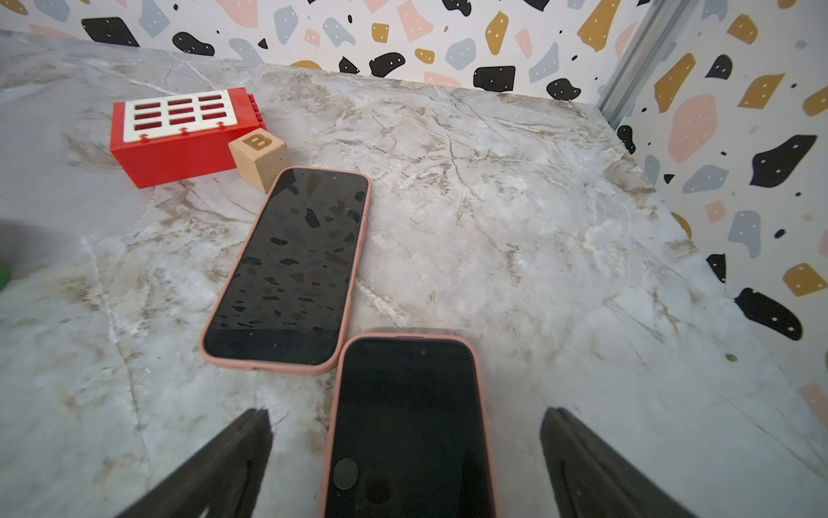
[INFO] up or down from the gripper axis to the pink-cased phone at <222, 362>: down
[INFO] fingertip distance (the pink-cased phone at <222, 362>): 10.6 centimetres
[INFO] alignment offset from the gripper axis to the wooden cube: left 11.3 centimetres / up 5.8 centimetres
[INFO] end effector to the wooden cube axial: 16.0 centimetres
